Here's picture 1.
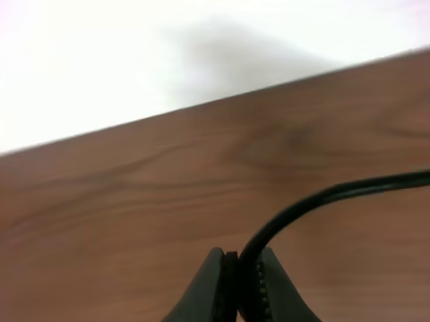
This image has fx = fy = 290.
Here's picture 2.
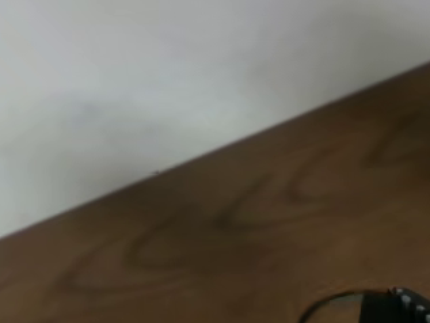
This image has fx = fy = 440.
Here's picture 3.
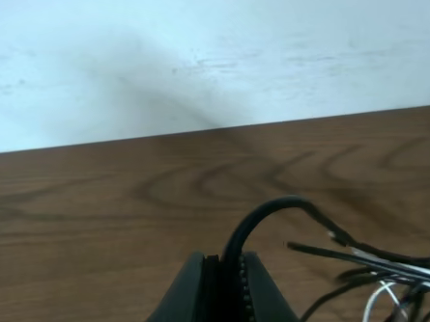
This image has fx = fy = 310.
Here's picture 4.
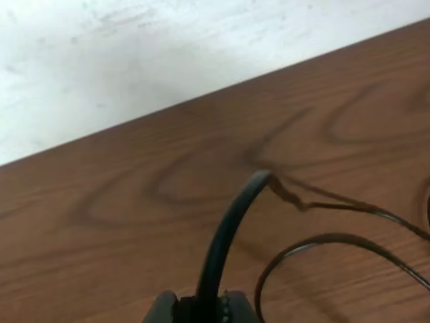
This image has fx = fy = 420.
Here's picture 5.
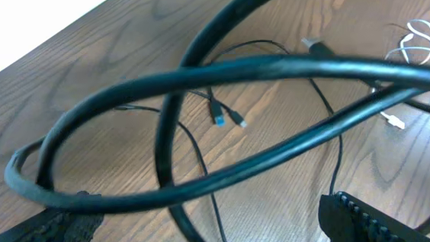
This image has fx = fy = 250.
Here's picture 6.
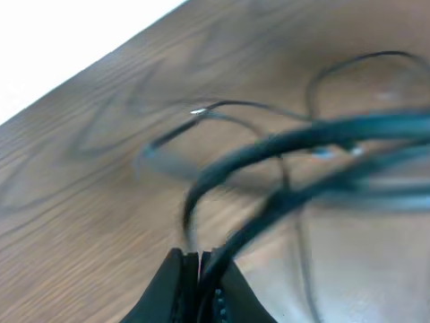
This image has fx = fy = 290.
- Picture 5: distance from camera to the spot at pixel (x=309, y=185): 14.3 inches
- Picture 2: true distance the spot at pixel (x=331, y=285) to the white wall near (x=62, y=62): 13.9 inches
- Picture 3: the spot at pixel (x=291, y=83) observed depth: 18.2 inches
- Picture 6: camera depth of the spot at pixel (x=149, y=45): 16.6 inches
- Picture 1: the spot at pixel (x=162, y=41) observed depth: 13.8 inches
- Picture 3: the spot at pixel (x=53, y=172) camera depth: 19.5 inches
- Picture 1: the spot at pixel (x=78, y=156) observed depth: 19.9 inches
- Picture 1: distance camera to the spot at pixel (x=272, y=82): 17.0 inches
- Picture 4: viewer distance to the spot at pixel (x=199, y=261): 16.5 inches
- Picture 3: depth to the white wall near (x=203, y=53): 15.5 inches
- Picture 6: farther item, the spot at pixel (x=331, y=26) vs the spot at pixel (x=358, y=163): the spot at pixel (x=331, y=26)
